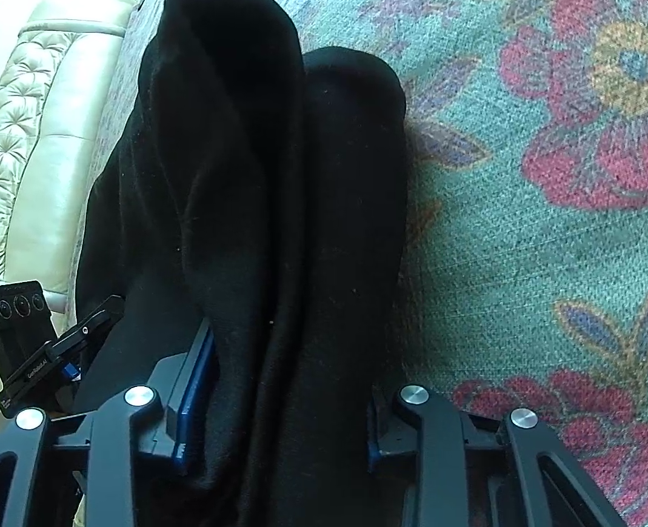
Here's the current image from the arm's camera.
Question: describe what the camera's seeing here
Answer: A piece of black fabric lies between the gripper's dark jaws on a teal floral cover, with a cream tufted panel at the top left and another black device at the left edge.

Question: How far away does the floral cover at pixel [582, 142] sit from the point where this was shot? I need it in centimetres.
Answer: 6.8 cm

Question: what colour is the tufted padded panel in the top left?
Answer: It's a pale cream colour.

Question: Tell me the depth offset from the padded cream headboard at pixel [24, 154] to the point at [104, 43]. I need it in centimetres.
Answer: 18.5 cm

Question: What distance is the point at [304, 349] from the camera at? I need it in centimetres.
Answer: 8.7 cm

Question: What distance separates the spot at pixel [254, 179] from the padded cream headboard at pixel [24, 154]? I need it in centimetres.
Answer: 153.2 cm

